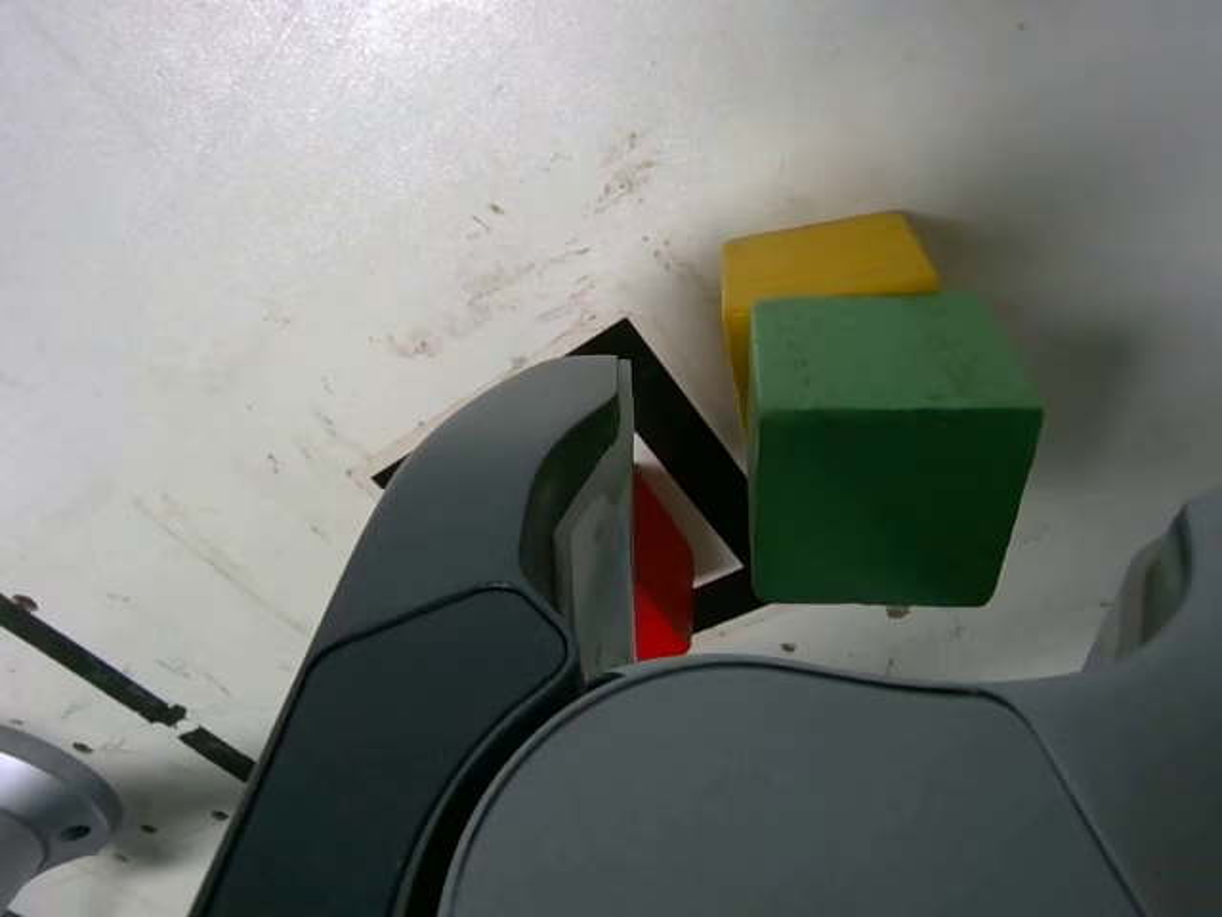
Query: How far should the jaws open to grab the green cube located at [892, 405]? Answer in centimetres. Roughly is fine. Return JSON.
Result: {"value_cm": 4}
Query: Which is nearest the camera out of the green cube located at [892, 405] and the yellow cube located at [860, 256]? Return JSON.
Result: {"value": "green cube"}
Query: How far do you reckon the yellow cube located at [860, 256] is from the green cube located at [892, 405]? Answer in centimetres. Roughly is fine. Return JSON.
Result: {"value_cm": 5}
